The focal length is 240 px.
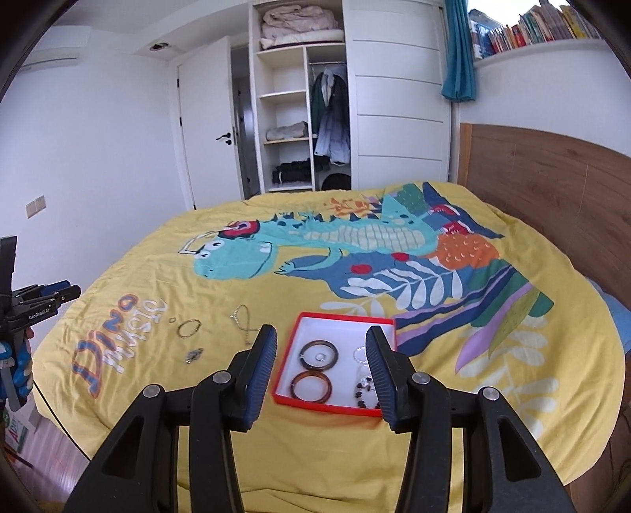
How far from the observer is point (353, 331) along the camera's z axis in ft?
1.670

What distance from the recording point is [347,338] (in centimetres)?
49.6

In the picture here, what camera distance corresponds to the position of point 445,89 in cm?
109.3

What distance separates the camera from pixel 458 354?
0.398m

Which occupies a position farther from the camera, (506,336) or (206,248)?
(206,248)

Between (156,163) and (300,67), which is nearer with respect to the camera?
(300,67)

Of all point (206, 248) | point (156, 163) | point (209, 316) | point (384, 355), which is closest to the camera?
point (384, 355)

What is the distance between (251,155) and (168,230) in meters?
1.258

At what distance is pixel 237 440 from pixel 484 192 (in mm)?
1478

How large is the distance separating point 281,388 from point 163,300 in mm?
482

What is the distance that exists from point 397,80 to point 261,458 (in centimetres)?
193.1

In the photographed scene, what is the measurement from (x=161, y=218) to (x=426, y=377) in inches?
101.51

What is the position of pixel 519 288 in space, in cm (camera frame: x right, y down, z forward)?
(44.8, 4.3, 41.3)

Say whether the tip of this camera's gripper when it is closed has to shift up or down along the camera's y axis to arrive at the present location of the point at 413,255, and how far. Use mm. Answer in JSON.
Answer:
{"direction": "up", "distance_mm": 81}

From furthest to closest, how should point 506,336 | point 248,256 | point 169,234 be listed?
1. point 169,234
2. point 248,256
3. point 506,336

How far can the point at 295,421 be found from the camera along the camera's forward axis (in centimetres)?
33.9

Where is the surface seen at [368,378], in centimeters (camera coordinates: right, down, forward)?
(8.5, 19.6, 40.0)

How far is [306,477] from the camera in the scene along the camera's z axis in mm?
257

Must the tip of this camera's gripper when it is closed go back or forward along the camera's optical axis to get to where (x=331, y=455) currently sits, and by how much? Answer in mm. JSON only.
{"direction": "forward", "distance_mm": 154}

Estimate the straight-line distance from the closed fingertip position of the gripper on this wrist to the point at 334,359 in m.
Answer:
0.350

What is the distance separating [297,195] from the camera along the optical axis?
1.367 metres

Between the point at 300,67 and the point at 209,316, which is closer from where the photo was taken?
the point at 209,316

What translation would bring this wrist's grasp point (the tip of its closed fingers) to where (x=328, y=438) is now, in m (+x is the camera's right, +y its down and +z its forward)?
(0.010, 0.221, 0.178)

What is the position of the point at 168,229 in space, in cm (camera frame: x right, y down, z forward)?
(-86.7, -22.9, 117.4)

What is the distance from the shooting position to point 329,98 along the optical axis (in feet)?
4.738

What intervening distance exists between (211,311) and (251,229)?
1.672 ft

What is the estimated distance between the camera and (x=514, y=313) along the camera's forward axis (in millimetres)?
388
